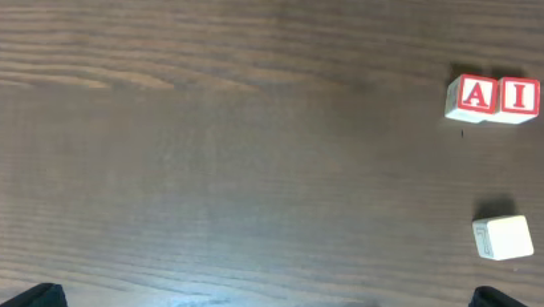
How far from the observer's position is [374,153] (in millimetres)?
375

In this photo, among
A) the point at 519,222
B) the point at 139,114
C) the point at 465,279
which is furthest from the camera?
the point at 139,114

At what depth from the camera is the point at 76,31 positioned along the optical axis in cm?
40.4

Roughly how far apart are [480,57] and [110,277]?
377mm

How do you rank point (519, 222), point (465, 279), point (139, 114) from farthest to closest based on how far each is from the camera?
point (139, 114) → point (465, 279) → point (519, 222)

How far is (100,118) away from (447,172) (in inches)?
12.25

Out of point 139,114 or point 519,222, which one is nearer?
point 519,222

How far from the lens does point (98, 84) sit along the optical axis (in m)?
0.395

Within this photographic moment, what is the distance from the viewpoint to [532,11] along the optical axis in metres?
0.389

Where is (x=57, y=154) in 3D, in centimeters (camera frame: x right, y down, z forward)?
(-19.5, 0.1, 38.6)

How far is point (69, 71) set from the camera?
1.306 feet

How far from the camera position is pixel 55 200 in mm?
380

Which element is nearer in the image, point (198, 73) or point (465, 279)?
point (465, 279)

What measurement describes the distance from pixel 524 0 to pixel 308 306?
0.332 m

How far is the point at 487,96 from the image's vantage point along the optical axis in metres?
0.348

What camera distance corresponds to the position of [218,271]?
36.5 centimetres

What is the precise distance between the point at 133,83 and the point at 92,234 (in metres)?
0.141

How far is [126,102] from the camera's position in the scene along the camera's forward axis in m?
0.391

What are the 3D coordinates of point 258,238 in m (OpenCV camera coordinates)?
(-0.012, 0.072, 0.368)

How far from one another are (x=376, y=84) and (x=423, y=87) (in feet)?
0.137

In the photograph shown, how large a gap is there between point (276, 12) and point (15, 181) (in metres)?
0.284

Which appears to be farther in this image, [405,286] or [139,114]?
[139,114]

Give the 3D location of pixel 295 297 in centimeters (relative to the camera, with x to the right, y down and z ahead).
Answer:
(1.9, 12.0, 36.0)
